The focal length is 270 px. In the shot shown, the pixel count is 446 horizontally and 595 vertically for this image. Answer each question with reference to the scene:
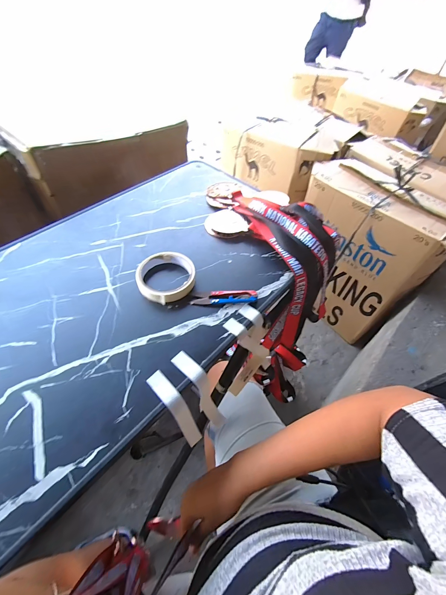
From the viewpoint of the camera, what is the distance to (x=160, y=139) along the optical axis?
0.692 m

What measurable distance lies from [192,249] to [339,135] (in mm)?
1113

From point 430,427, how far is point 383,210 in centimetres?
80.5

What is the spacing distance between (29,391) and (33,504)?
0.117 metres

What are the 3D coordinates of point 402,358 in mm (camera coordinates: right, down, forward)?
(517, 176, 780)

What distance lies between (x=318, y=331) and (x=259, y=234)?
867 millimetres

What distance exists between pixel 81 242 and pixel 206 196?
0.857 feet

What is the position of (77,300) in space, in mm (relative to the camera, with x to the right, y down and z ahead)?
(-216, 4, 403)

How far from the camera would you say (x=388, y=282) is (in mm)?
950

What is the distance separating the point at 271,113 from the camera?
1.378 m

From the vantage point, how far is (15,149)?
0.531 metres

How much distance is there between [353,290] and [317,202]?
1.216 ft

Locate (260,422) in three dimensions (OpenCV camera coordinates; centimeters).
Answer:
(8.1, 26.7, 57.9)

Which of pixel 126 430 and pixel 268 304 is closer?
pixel 126 430

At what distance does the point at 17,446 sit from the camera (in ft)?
0.936

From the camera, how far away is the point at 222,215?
0.529 m

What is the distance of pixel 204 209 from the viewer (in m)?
0.547

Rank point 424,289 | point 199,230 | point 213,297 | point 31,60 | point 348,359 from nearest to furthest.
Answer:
point 213,297, point 199,230, point 424,289, point 348,359, point 31,60

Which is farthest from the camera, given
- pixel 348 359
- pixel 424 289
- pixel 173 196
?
pixel 348 359

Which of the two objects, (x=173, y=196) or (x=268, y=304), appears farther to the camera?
(x=173, y=196)

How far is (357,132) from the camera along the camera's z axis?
121.2 centimetres

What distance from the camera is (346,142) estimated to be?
3.879 feet

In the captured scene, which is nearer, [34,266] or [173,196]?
[34,266]
